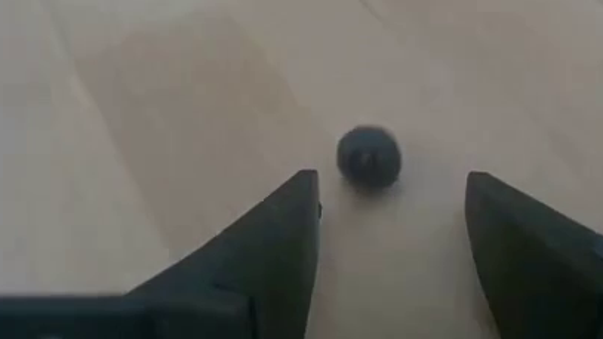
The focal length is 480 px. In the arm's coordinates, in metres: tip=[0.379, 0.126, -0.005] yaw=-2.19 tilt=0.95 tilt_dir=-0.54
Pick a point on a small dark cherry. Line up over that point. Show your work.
Small dark cherry: pixel (369, 156)
Where the gripper would land: (407, 207)
Gap right in the picture ≈ -0.008 m
Gap up in the picture ≈ 0.008 m
Picture right, in the arm's axes = (cos(yaw), sin(yaw)) = (cos(-2.19), sin(-2.19)) = (-0.580, -0.814)
Picture up, in the arm's axes = (-sin(yaw), cos(yaw)) = (0.814, -0.580)
Move = gap right * picture right + gap up * picture up = -0.008 * (-0.580, -0.814) + 0.008 * (0.814, -0.580) = (0.011, 0.002) m
New position = tip + move = (0.379, 0.126) + (0.011, 0.002) = (0.390, 0.128) m
Length of the move = sqrt(0.011^2 + 0.002^2) = 0.011 m
Lined up before moving (within 0.02 m)? 0.011 < 0.02, so yes
